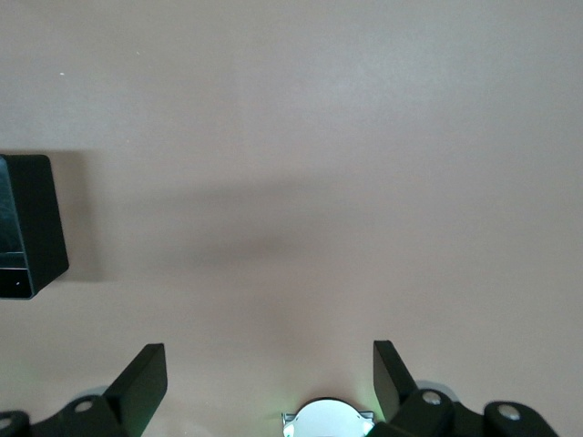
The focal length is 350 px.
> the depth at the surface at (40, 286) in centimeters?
Roughly 57.7 cm.
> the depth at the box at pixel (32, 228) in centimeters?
Roughly 55.9 cm.
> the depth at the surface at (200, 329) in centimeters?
Roughly 69.0 cm.
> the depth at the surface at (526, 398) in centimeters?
Roughly 67.4 cm.
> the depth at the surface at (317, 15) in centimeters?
Roughly 52.8 cm.
